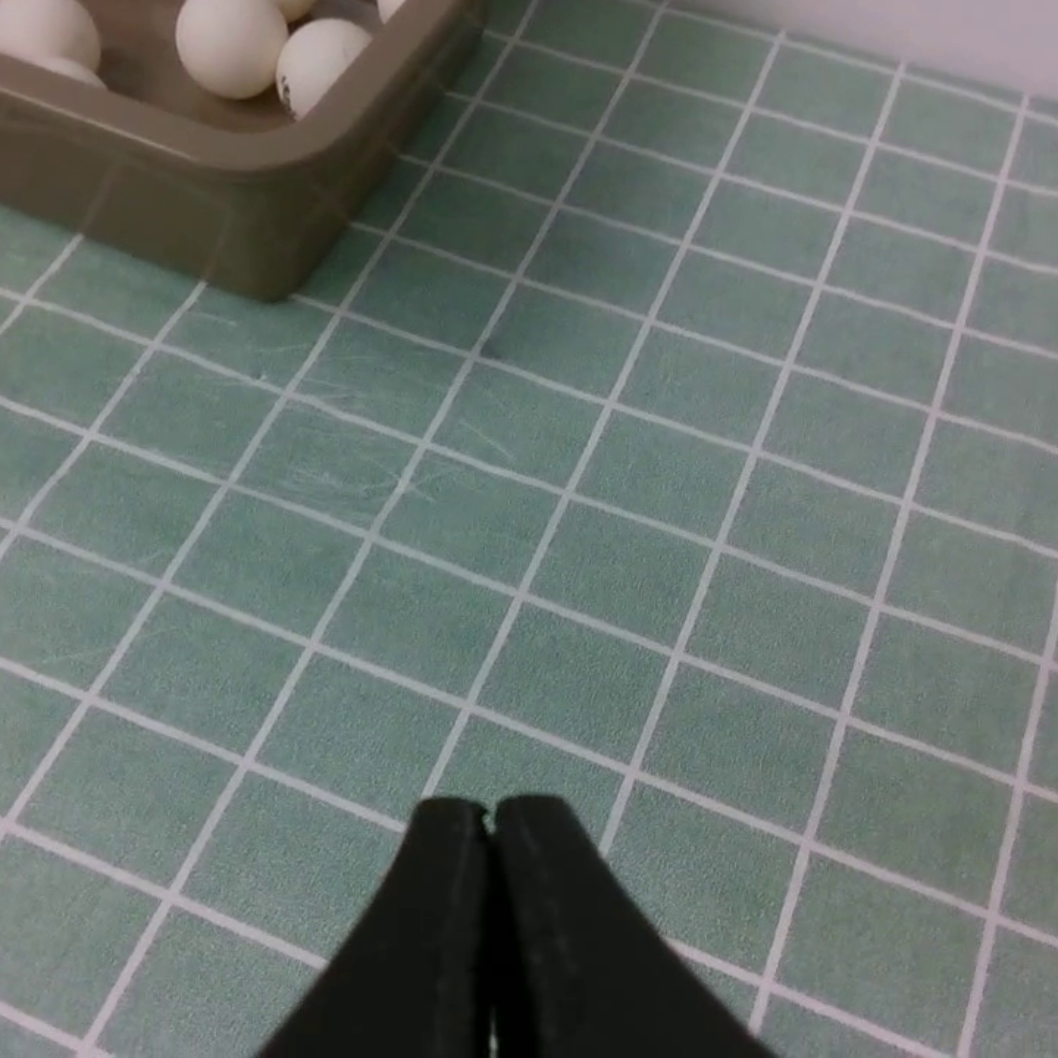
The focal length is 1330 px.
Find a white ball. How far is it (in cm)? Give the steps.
Pixel: (228, 71)
Opposite edges: (177, 49), (279, 49)
Apparent size = 279 - 177 = 102 px
Actual size ≈ 3.5 cm
Depth = focal length × actual size / apparent size = 1330 × 3.5 / 102 = 45.6 cm
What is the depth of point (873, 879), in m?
0.34
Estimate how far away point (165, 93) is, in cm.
49.0
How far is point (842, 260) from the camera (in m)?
0.46
